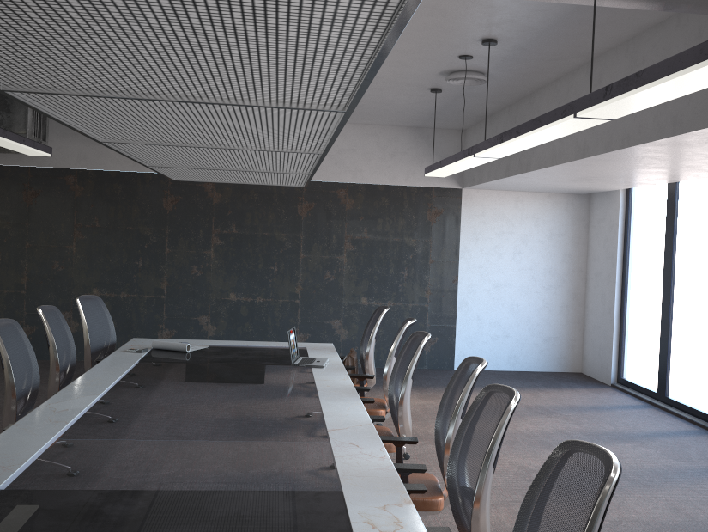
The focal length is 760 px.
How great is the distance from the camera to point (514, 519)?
16.4ft

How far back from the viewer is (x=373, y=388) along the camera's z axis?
9.11 metres

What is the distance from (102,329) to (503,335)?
583 centimetres

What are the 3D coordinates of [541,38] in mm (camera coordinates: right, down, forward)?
(1410, -1714, 5684)

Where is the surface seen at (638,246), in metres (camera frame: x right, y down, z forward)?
(3.56, -0.25, 9.49)

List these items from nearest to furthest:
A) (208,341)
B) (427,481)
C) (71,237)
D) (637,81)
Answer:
(637,81), (427,481), (208,341), (71,237)

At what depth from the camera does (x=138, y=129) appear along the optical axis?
13.2ft

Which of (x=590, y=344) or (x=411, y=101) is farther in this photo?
(x=590, y=344)

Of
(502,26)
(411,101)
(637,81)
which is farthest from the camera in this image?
(411,101)

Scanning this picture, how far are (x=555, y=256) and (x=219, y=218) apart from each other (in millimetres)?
4742

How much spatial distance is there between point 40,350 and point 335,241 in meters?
4.16

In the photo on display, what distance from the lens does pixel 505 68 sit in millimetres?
6716

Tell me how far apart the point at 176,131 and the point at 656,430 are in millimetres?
5822

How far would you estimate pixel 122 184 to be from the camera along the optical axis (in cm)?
1015

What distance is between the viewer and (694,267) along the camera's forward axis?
8185mm

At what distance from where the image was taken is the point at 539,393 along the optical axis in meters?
9.25

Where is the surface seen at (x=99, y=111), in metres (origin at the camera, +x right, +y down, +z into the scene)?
(-1.15, -0.70, 3.45)

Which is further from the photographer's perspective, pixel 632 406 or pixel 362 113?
pixel 362 113

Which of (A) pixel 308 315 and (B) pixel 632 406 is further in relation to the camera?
(A) pixel 308 315

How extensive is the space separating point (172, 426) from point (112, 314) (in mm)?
6527

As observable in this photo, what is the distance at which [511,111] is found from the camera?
27.8ft

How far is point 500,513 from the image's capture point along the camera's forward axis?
5.09 m

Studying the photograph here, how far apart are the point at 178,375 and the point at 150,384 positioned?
15.3 inches
